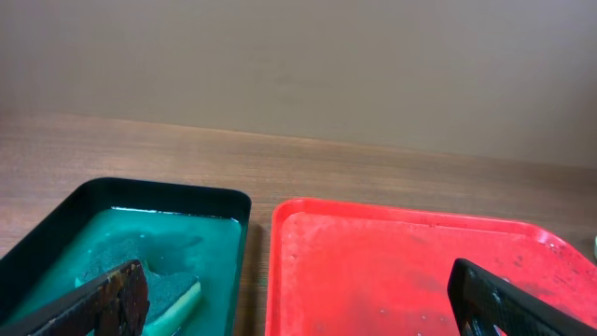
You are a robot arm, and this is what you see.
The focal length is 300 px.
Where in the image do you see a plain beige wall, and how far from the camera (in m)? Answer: (298, 56), 0.552m
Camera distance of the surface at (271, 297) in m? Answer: 0.274m
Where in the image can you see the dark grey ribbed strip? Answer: Dark grey ribbed strip not found
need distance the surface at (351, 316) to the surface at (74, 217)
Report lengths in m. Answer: 0.297m
